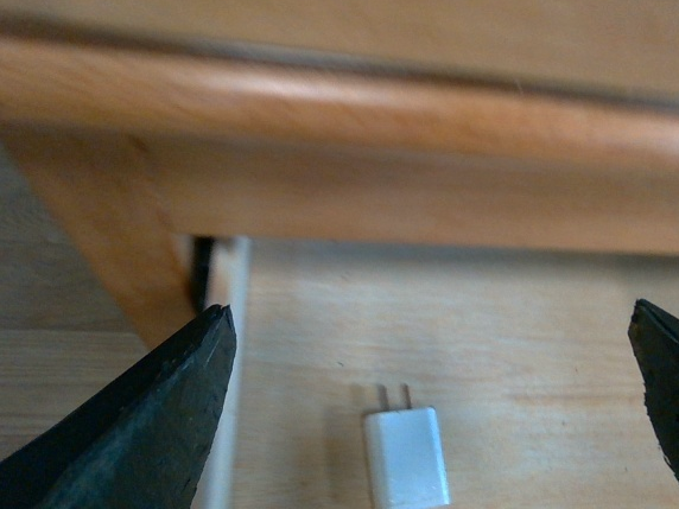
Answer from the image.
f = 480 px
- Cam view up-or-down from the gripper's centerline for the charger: down
